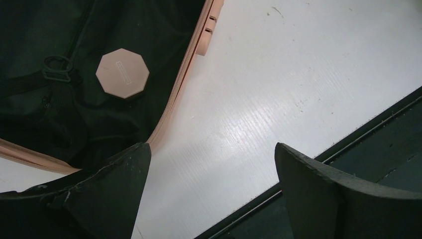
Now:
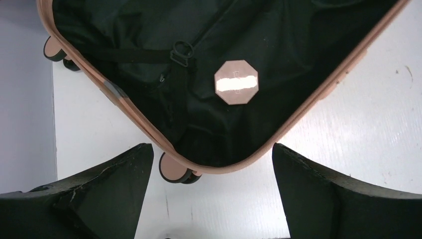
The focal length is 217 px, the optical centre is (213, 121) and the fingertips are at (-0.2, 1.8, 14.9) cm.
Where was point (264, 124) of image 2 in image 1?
[162, 104]
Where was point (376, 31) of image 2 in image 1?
out of view
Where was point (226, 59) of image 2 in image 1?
[102, 55]
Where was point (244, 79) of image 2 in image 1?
[129, 66]
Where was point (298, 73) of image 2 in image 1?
[181, 43]
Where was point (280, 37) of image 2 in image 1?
[151, 16]
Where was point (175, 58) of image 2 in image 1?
[52, 75]
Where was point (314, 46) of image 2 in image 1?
[185, 14]
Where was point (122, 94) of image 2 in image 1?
out of view
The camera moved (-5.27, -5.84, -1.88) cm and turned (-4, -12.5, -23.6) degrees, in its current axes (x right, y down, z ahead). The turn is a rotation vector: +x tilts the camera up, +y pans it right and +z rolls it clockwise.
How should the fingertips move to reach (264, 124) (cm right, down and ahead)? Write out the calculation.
In image 1: (162, 104)
Lens distortion: small
Without the rotation = (162, 104) rotated by (4, 12.5, 23.6) degrees = (223, 80)
Disparity in y = 80 - 124 = -44 px
Pixels from centre = 80 - 121 = -41 px
Depth = (focal length * move down - pixels from centre * move ahead) / disparity = (217 * (-5.84) - (-41) * (-1.88)) / (-44) = (-1267.28 - 77.08) / (-44) = -1344.36 / (-44) = 30.6 cm
Right of the camera = (x - centre x) * depth / focal length = (264 - 213) * 30.6 / 217 = 7.2 cm
Down from the camera = (y - centre y) * depth / focal length = (124 - 121) * 30.6 / 217 = 0.4 cm
Offset = (right, down, depth) - fingertips = (7.2, 0.4, 30.6) - (-0.2, 1.8, 14.9) = (7.4, -1.4, 15.7) cm
Would closing now pinch that exact spot? no
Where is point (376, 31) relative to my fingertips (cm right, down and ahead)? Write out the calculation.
In image 1: out of view, so can't triangulate
Depth ≈ 23.2 cm
Right of the camera ≈ 17.8 cm
Down from the camera ≈ -9.8 cm
Offset = (right, down, depth) - fingertips = (17.8, -9.8, 23.2) - (-0.2, 1.8, 14.9) = (18.0, -11.6, 8.3) cm
Would closing now pinch that exact spot? no
